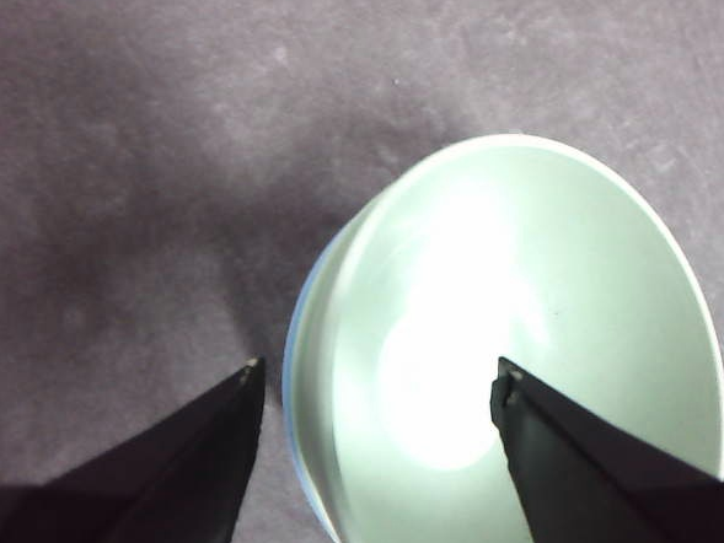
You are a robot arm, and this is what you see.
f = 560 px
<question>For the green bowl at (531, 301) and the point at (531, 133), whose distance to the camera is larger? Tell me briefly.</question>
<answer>That would be the point at (531, 133).</answer>
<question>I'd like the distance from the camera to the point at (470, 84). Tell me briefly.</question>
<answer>Maybe 26.1 centimeters.</answer>
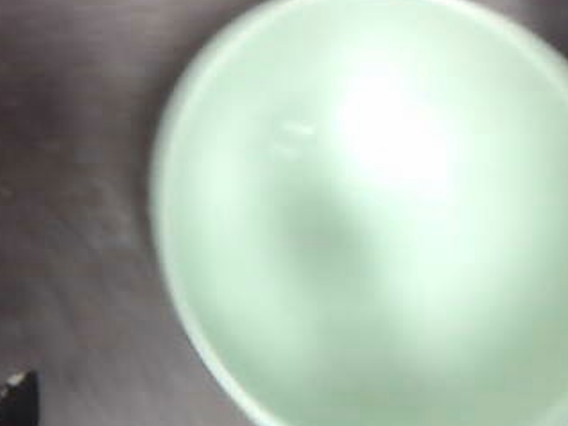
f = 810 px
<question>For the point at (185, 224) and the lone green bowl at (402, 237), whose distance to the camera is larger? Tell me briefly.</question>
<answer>That would be the lone green bowl at (402, 237).</answer>
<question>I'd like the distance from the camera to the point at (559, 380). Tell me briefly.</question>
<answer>Maybe 22.3 centimeters.</answer>
